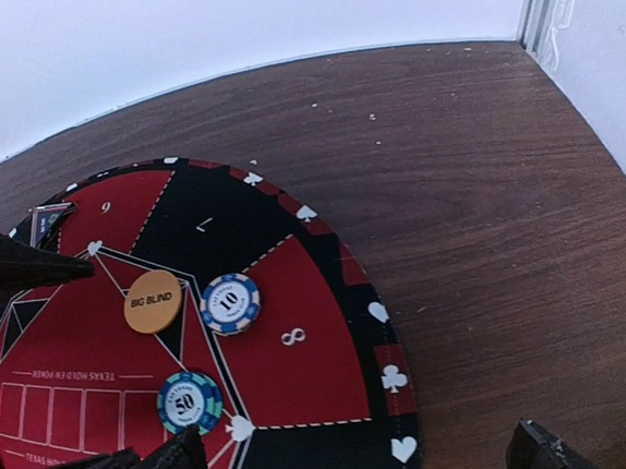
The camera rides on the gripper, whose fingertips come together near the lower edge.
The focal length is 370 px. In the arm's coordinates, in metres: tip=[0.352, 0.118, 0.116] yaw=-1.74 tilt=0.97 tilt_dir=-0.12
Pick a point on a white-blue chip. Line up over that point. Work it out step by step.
White-blue chip: at (231, 303)
Going straight down, the gripper lands at: (374, 455)
Offset right in the picture ≈ -0.086 m
Offset up in the picture ≈ 0.089 m
Picture right, in the arm's axes = (cos(yaw), sin(yaw)) = (cos(-1.74), sin(-1.74)) = (-0.168, -0.986)
Picture up, in the arm's axes = (-sin(yaw), cos(yaw)) = (0.986, -0.168)
Move = offset right × picture right + offset up × picture up = -0.086 × (-0.168, -0.986) + 0.089 × (0.986, -0.168) = (0.102, 0.070) m
Goal = tip + move = (0.352, 0.118) + (0.102, 0.070) = (0.454, 0.188) m
Distance to move = √(0.102² + 0.070²) = 0.124 m
Lined up before the move (within 0.02 m)? 0.124 ≥ 0.02, so no
